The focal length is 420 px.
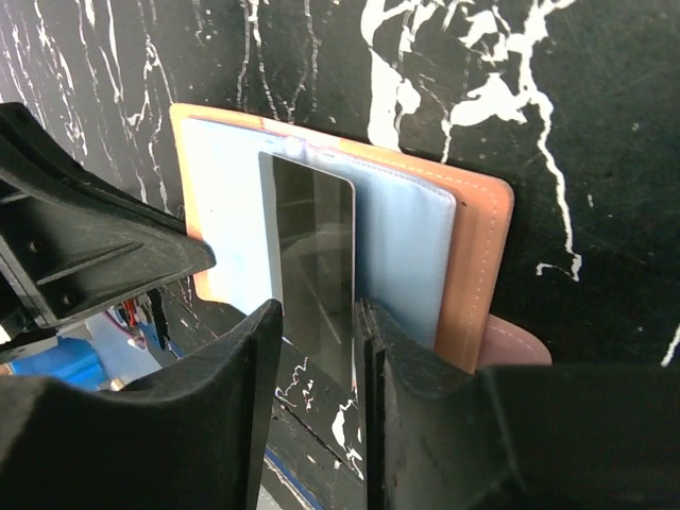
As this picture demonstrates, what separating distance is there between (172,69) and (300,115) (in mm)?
91

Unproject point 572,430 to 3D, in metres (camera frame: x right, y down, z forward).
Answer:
(0.018, 0.013, 0.032)

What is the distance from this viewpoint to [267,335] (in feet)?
0.40

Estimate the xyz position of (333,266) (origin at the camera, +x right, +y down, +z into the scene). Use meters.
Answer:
(-0.003, 0.003, 0.150)

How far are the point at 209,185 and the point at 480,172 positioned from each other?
0.414 feet

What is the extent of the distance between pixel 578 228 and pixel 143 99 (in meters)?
0.23

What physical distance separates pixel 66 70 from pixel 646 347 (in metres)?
0.38

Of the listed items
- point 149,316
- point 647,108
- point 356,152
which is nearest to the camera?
point 647,108

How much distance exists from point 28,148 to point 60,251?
0.05 meters

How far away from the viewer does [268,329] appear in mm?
124

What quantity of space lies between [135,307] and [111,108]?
0.20 m

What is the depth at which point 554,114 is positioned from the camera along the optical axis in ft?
0.30

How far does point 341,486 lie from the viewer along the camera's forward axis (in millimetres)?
237

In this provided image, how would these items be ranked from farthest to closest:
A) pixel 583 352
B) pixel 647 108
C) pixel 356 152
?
pixel 356 152
pixel 583 352
pixel 647 108

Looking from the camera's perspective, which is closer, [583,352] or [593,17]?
[593,17]

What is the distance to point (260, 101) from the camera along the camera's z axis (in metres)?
0.16

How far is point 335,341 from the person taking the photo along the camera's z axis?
167 millimetres

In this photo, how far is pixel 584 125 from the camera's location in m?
0.09

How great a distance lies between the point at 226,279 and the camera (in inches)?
8.37

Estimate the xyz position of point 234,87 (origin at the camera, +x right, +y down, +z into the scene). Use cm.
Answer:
(-4.3, -6.9, 16.8)

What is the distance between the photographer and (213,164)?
0.595 feet

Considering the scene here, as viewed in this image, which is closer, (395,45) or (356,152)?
(395,45)
